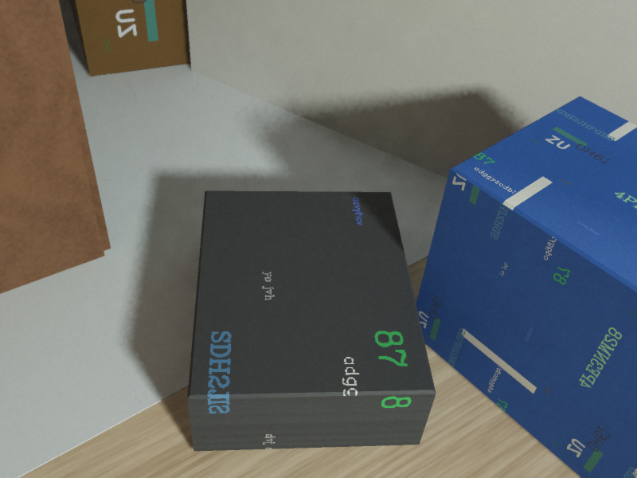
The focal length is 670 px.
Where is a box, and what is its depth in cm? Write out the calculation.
Location: (305, 325)
Opposite edges: (194, 321), (419, 321)
Size in the image = 419 - 194 = 225 px
Real size ≈ 6.9 cm
Distance = focal length · real size / size in the image = 670 · 6.9 / 225 = 20.5 cm
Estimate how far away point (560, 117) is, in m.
0.215
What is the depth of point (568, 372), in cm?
19.1
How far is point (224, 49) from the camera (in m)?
0.342
